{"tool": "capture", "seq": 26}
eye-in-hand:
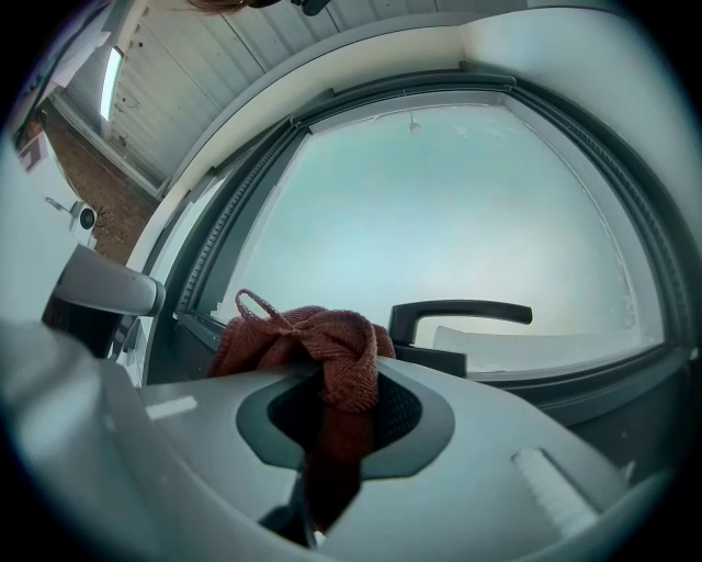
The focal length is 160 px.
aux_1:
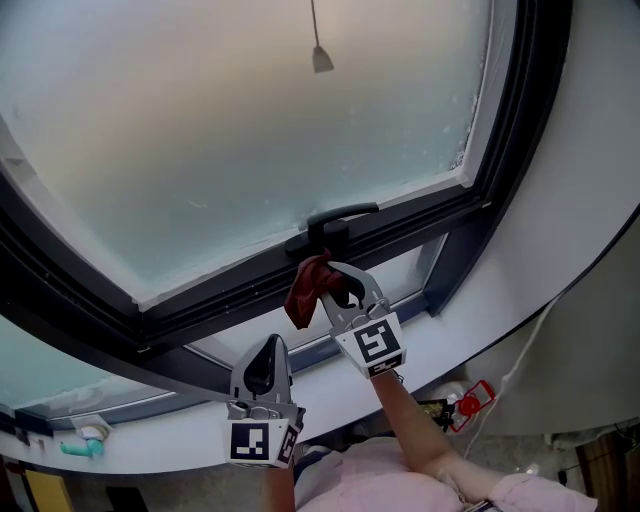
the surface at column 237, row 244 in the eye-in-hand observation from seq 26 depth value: 35.7 centimetres
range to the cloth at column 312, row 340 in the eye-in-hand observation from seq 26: 8.3 centimetres
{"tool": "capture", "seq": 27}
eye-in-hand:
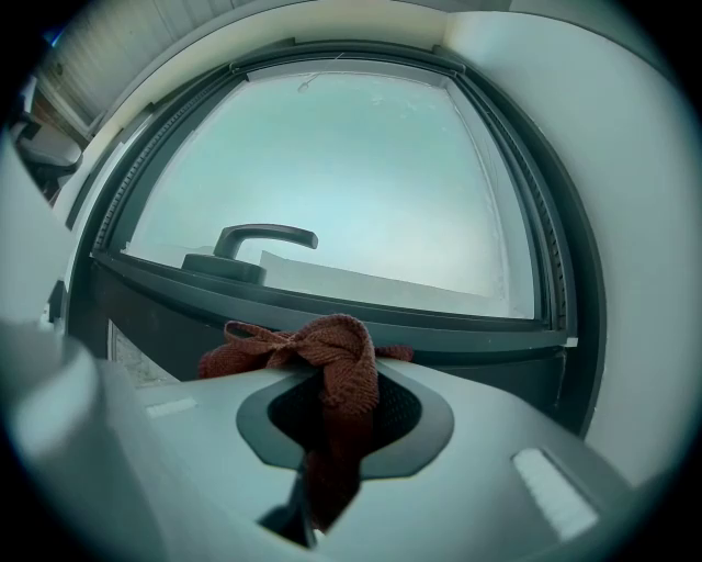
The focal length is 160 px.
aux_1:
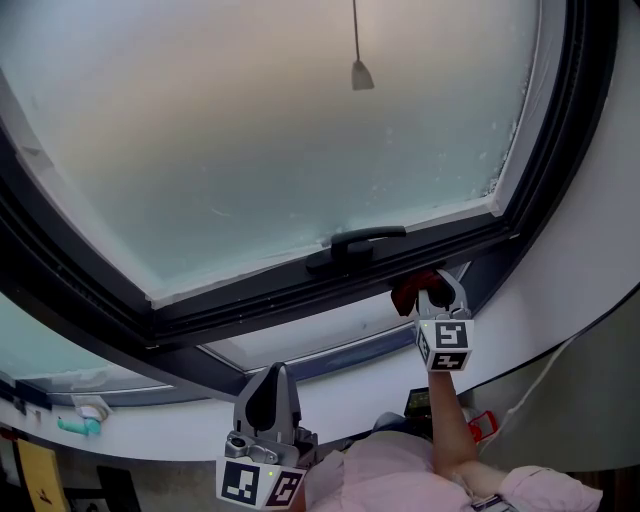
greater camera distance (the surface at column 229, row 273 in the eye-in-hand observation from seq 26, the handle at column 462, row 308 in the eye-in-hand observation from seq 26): the surface at column 229, row 273 in the eye-in-hand observation from seq 26
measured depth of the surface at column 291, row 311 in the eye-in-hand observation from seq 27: 10.2 centimetres
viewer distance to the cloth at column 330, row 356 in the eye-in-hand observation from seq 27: 8.4 centimetres
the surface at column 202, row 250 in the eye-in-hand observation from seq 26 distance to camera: 29.0 centimetres
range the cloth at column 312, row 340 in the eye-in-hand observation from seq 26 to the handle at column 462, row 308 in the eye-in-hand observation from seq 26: 12.2 centimetres
